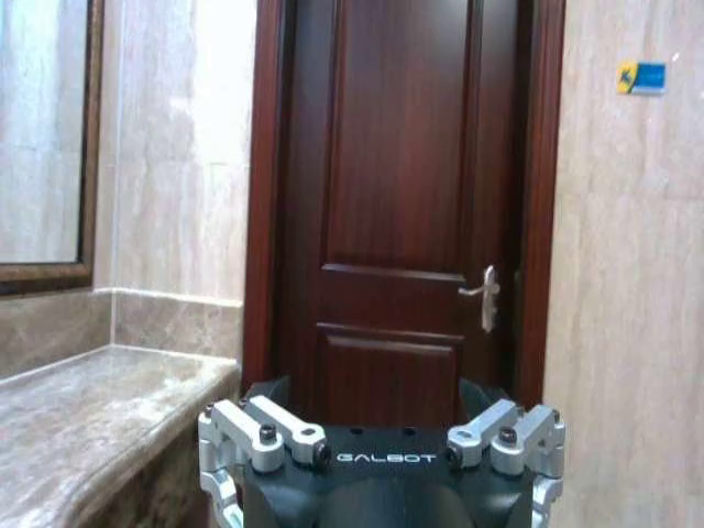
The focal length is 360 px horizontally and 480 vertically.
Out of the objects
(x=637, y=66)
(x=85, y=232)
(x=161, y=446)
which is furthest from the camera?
(x=637, y=66)

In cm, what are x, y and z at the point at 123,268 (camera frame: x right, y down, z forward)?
(-66.8, 0.4, 101.0)

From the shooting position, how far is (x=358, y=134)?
1095 millimetres

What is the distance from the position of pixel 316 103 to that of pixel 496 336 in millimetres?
769

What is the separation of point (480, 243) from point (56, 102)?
127.3 cm

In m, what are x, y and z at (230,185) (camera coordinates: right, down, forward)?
(-0.362, -0.175, 1.012)

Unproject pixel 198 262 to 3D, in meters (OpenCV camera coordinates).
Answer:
(-0.452, -0.010, 1.010)

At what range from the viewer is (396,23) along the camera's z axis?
1090 millimetres

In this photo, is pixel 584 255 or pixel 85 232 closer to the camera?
pixel 85 232

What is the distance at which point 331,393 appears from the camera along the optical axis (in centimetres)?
110.5

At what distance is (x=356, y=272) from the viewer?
3.604 ft

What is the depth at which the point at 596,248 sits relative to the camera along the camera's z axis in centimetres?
97.7

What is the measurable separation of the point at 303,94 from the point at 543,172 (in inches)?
28.27

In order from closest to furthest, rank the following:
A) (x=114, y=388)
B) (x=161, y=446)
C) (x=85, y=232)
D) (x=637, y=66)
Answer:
(x=161, y=446) → (x=114, y=388) → (x=85, y=232) → (x=637, y=66)

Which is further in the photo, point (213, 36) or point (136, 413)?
point (213, 36)

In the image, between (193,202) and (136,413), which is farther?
(193,202)

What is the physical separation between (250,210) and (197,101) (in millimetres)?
291

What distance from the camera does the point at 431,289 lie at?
1094mm

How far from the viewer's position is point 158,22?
1.013 metres

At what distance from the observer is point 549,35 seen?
0.957 m

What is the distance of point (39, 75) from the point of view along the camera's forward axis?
1007 mm

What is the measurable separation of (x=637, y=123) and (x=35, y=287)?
1520 millimetres

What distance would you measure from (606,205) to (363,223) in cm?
68.0
